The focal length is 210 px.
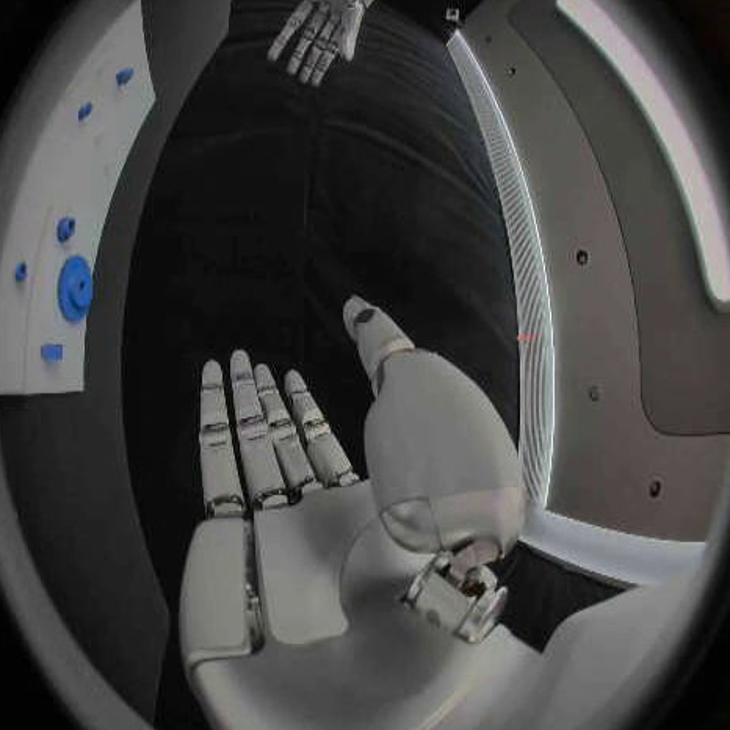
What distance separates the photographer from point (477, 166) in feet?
3.583

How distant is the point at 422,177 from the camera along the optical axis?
85.4 cm

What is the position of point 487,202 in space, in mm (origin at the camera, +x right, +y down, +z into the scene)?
(814, -851, 1099)

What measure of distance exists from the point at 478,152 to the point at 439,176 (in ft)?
2.214

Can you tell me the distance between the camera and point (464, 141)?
1059mm

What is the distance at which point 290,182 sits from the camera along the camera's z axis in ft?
1.938

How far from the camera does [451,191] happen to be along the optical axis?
941mm

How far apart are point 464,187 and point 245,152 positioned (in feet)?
3.732

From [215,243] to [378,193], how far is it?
2.022 ft

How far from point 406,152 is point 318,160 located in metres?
0.474

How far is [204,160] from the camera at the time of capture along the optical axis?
0.449 meters

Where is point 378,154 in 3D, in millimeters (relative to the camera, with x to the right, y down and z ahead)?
(62, -738, 749)

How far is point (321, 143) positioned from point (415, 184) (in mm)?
450

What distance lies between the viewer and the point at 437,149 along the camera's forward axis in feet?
3.038

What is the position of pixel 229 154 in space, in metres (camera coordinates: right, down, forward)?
(-0.456, -0.571, 0.488)

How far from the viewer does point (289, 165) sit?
58.6 cm

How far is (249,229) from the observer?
53.3 cm

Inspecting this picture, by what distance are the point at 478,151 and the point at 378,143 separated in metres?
0.996
